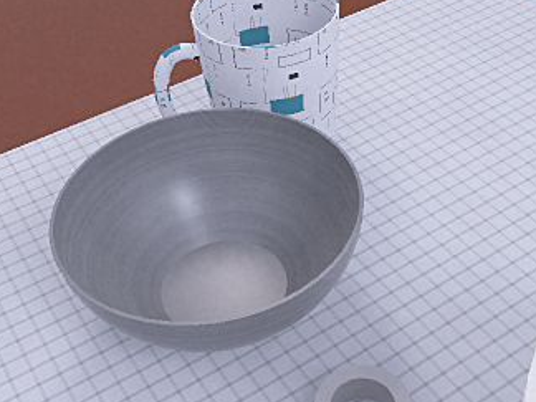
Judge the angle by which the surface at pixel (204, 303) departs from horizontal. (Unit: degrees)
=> 0
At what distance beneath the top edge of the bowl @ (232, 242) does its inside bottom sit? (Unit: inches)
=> 2.7
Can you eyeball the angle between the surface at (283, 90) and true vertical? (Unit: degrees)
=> 2
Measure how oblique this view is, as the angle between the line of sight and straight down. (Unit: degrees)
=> 47
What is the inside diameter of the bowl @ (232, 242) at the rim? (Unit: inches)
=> 6.3
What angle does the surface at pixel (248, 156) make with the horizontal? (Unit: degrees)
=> 63
